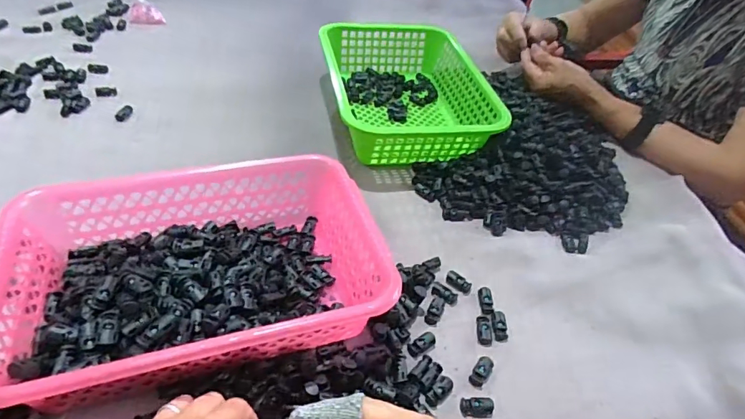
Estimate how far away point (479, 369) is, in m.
0.424
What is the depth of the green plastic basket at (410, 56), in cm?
70.9
